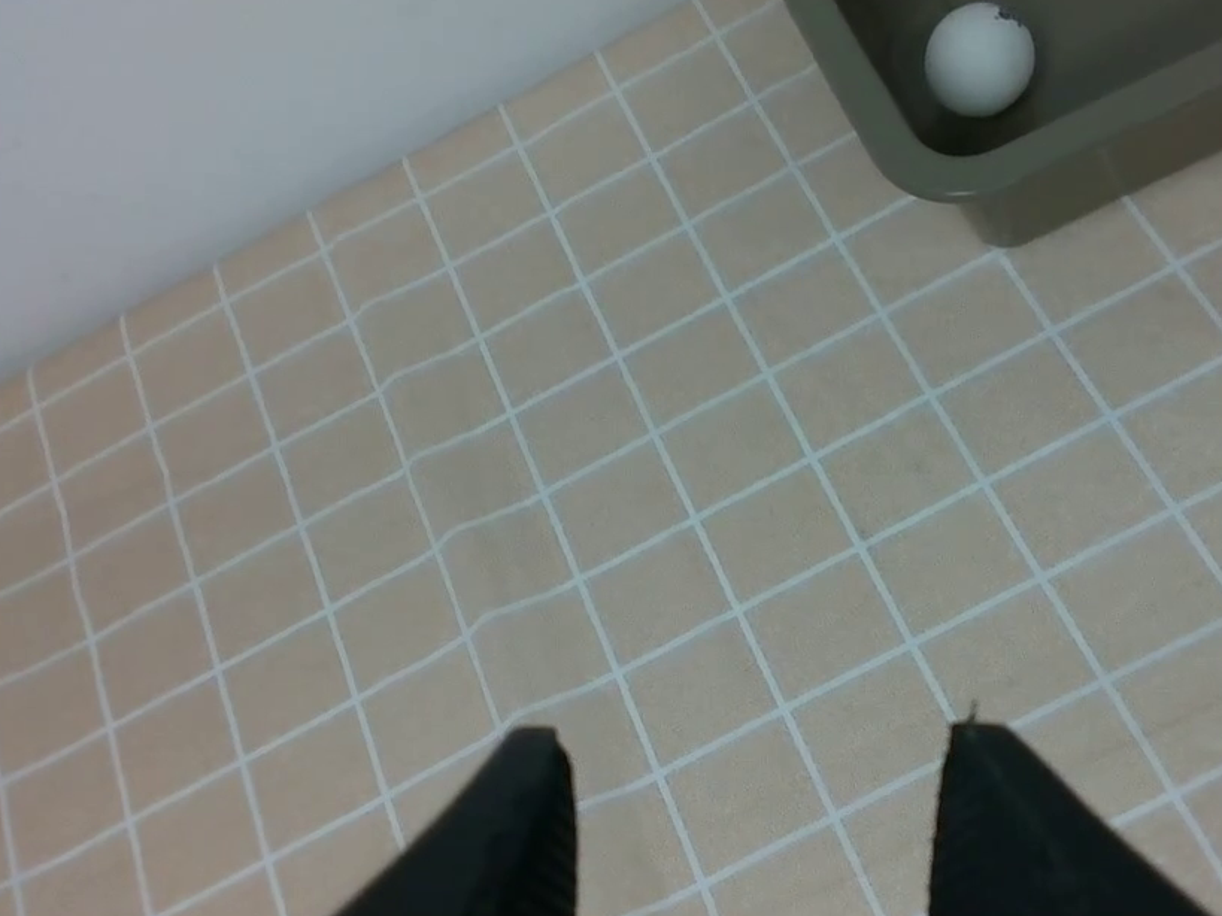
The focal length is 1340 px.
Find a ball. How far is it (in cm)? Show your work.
Location: (979, 57)
Edge pixels: (936, 28), (1019, 93)
Apparent size = sqrt((1019 - 936)^2 + (93 - 28)^2) = 105 px
True size ≈ 3.9 cm
Depth = focal length * true size / apparent size = 1340 * 3.9 / 105 = 49.8 cm
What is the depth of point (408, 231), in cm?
57.4
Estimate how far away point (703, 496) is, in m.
0.489
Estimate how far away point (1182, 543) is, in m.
0.436
